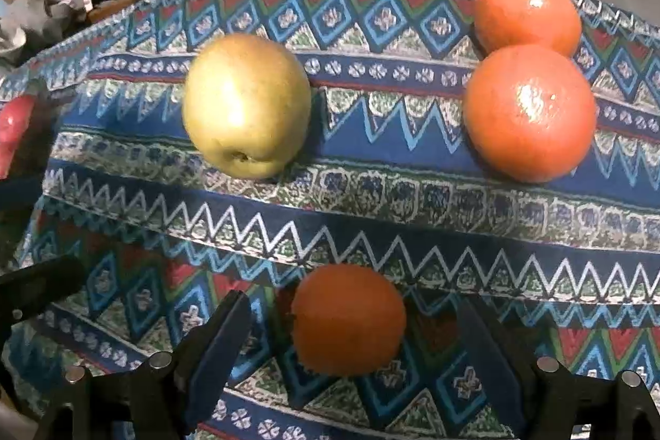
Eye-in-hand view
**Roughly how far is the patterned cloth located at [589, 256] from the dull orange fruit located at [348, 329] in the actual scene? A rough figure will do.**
Approx. 132 millimeters.

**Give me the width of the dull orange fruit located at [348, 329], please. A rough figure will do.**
Approx. 42 millimeters.

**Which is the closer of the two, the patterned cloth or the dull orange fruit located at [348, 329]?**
The dull orange fruit.

